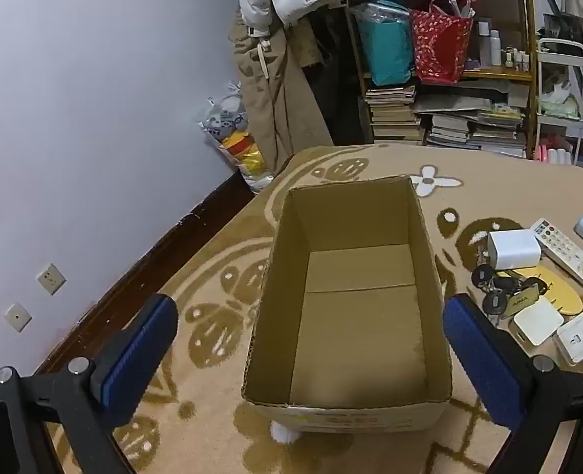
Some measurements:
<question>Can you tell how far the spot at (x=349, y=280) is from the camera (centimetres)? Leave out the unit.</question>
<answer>38</answer>
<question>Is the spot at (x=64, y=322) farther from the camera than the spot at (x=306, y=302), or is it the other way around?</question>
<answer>spot at (x=64, y=322)</answer>
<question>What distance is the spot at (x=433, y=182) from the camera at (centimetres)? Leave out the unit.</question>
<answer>49</answer>
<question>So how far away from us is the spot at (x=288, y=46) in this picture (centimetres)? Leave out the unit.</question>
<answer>102</answer>
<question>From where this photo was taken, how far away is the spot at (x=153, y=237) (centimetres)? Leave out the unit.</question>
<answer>122</answer>
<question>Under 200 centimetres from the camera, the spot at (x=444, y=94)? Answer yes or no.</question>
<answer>Yes</answer>
